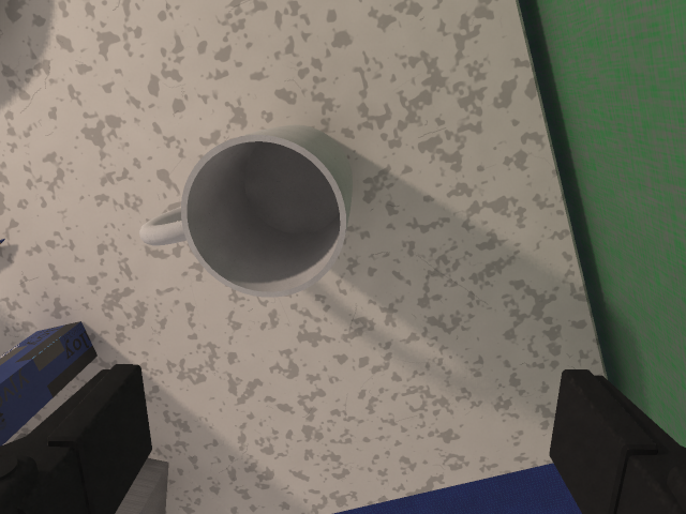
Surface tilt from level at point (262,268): 89°
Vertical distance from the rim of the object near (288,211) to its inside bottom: 8.7cm
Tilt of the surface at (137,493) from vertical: 0°
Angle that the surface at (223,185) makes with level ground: 89°
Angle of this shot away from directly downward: 20°
